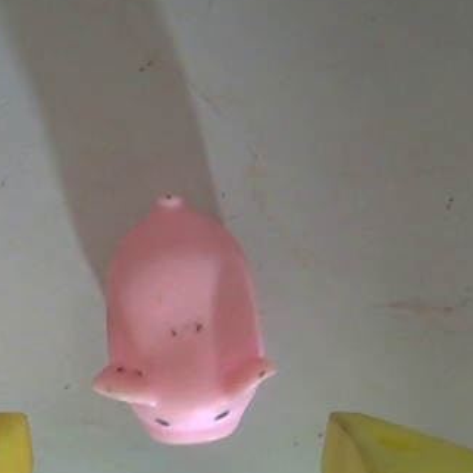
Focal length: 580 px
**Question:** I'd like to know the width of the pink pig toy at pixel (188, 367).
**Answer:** 0.035 metres

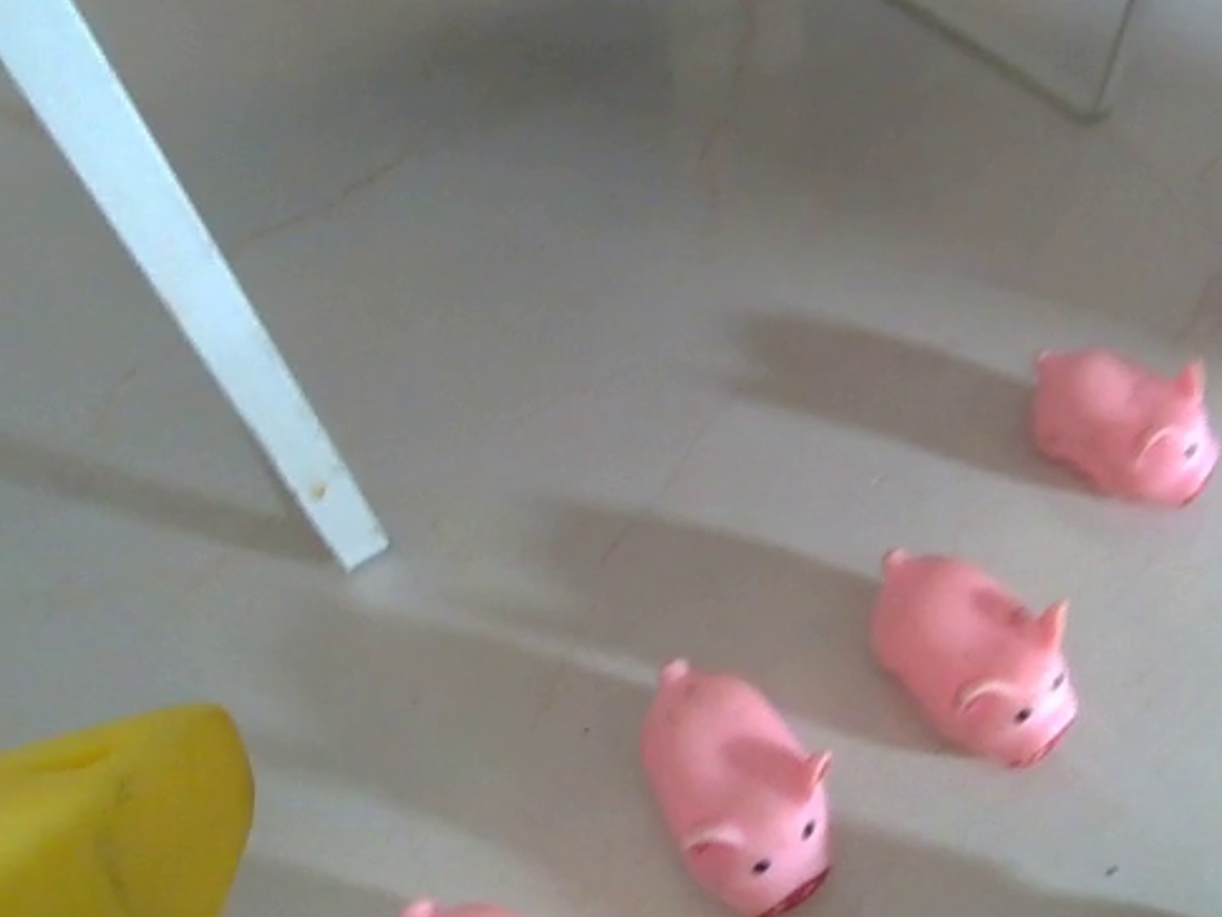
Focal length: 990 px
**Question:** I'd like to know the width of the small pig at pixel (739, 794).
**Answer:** 0.030 metres

